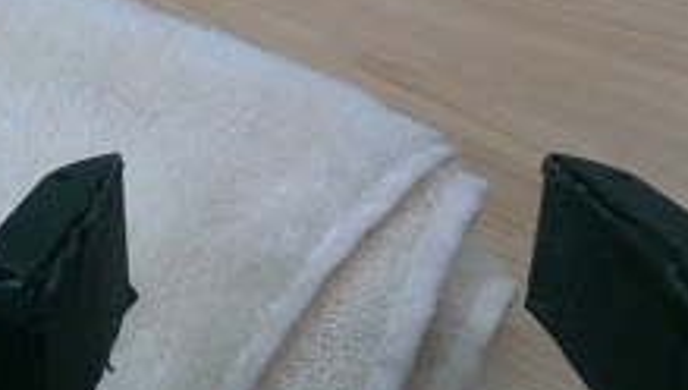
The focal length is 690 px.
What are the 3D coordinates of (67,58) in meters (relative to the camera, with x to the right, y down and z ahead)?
(-0.060, -0.030, 0.141)

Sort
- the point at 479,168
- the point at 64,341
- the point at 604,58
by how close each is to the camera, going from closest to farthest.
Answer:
the point at 64,341 < the point at 479,168 < the point at 604,58

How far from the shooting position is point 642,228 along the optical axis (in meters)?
0.081

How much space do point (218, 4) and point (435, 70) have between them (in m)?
0.078

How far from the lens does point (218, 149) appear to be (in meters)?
0.132

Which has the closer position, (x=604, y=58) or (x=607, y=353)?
(x=607, y=353)

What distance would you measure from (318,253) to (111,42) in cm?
6.8

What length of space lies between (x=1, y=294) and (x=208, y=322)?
0.057 m

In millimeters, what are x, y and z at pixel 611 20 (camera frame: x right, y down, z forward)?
(83, -55, 221)

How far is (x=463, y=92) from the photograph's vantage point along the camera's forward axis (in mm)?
205

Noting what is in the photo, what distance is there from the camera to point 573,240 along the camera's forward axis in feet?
0.299

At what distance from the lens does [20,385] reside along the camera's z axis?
65 mm

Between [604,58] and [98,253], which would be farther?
[604,58]

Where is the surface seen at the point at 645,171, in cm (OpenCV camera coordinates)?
(7.9, -0.7, 18.9)

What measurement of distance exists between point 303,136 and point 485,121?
0.082 metres

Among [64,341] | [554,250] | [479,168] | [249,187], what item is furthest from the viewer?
[479,168]

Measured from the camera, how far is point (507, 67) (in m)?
0.210

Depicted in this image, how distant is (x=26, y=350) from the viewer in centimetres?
6.4

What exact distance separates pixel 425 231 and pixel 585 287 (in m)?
0.040

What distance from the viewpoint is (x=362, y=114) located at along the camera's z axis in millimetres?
137

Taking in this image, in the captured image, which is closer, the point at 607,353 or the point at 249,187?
the point at 607,353

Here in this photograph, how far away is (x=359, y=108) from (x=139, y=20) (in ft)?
0.177

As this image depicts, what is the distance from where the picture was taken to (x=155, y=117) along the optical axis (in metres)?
0.136
